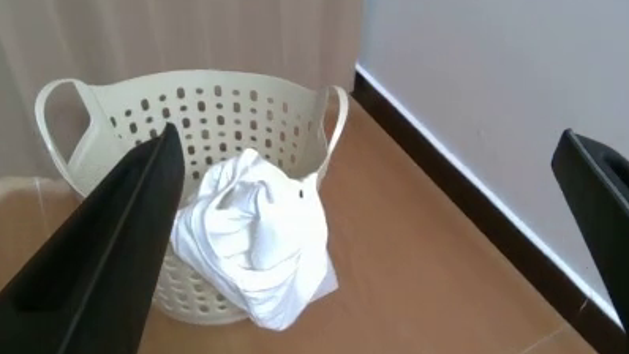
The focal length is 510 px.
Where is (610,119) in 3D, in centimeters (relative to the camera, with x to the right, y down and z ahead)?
(45.7, -8.9, 76.9)

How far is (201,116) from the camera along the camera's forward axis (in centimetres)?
100.3

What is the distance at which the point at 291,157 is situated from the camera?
3.261 feet

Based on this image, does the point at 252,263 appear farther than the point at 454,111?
No

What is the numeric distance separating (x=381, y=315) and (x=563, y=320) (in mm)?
351

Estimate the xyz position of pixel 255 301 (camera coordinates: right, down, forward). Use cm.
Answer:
(-8.1, 16.9, 69.9)

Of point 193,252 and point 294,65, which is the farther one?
point 294,65

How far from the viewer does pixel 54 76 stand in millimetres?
1025

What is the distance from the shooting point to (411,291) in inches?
39.23

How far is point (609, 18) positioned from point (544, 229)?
1.332 feet

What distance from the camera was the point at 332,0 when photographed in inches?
47.75

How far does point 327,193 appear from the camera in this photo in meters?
1.173

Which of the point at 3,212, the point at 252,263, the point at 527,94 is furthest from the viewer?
the point at 3,212

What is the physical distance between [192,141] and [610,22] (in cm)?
75.3

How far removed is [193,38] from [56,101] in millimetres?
309

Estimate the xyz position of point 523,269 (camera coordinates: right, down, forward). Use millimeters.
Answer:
(423, 187, 1018)

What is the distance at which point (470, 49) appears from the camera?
0.994m

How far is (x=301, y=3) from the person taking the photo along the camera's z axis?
117.9 cm

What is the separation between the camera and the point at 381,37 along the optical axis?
1.242 metres

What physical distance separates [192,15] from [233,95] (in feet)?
0.753

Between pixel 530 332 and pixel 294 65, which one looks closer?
pixel 530 332

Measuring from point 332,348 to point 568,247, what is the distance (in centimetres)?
46.7

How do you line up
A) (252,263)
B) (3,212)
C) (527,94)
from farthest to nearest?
(3,212)
(527,94)
(252,263)
